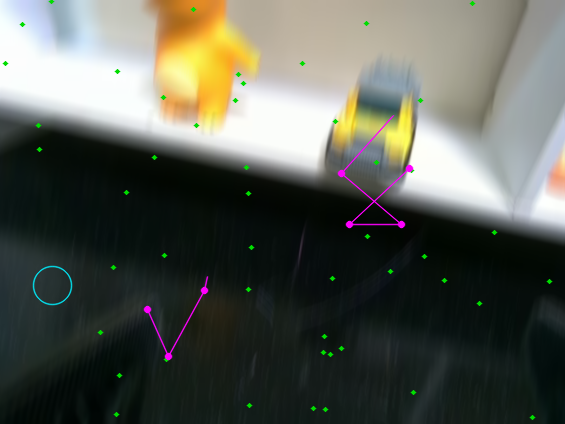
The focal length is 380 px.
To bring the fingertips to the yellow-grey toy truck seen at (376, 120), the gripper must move 0.026 meters to the right, 0.012 meters up and 0.201 meters forward.
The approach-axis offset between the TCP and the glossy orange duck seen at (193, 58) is 0.249 meters.
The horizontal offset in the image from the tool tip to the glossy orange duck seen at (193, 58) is 0.118 meters to the left.
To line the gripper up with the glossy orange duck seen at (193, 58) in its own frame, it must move 0.049 meters up.
